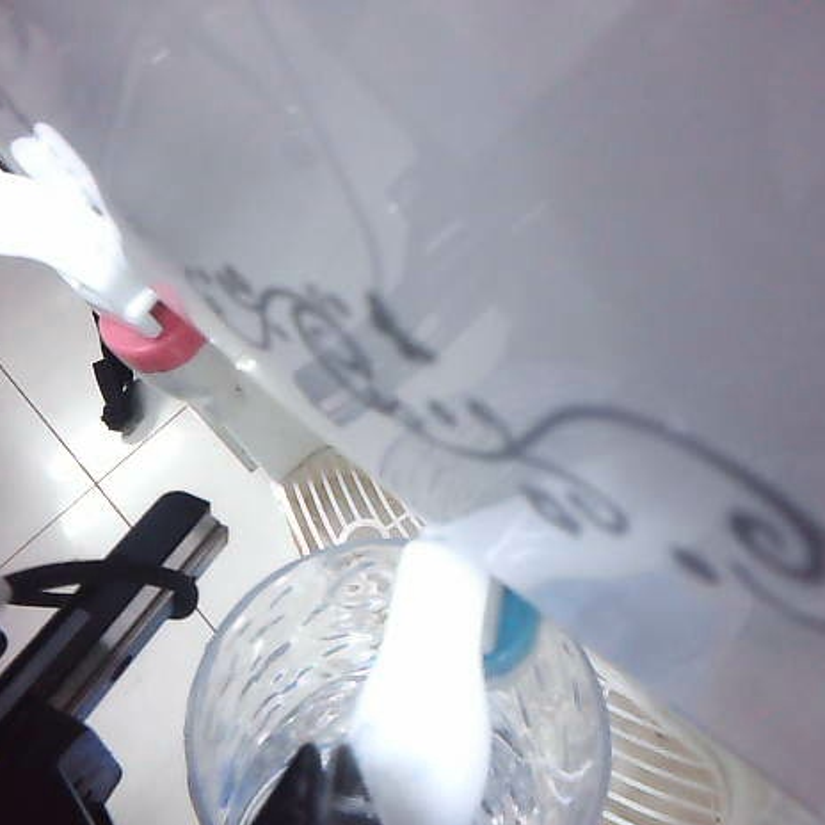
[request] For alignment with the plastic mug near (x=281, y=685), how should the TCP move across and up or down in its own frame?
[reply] It's 0.7 in to the left and 2.7 in down in the gripper's frame.
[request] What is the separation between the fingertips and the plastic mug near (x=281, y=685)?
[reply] About 3.9 in from the plastic mug near (x=281, y=685).
